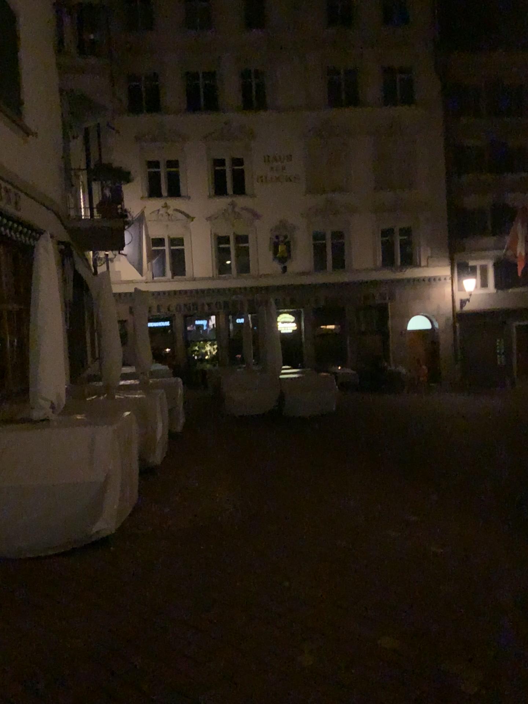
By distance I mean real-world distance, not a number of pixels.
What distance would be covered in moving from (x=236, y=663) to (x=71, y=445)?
2061 mm

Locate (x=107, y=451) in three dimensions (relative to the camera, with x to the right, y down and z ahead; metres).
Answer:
(-1.14, 0.78, 4.27)

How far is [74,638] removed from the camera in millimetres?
3055

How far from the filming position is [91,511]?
13.9ft

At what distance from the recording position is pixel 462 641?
311 centimetres

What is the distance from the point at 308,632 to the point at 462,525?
2.29 m

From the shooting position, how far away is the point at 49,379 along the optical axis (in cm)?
470

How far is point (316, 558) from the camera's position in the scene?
4.19 metres

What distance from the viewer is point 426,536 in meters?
4.66

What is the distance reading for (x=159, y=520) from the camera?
4.99 meters

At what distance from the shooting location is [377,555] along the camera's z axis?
4.27 metres

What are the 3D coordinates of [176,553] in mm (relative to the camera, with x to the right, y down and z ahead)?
(-631, 1516, 4250)

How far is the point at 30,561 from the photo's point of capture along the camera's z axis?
160 inches

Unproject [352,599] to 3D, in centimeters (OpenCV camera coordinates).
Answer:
(54, 155, 355)

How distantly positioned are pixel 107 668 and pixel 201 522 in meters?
2.17
